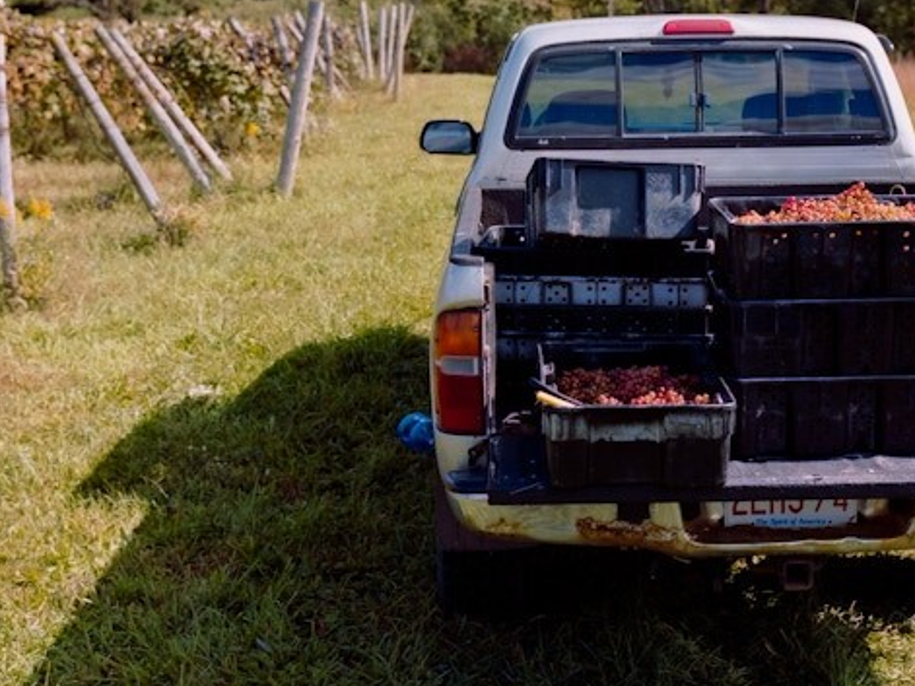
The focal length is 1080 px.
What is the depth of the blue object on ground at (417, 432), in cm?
367.8
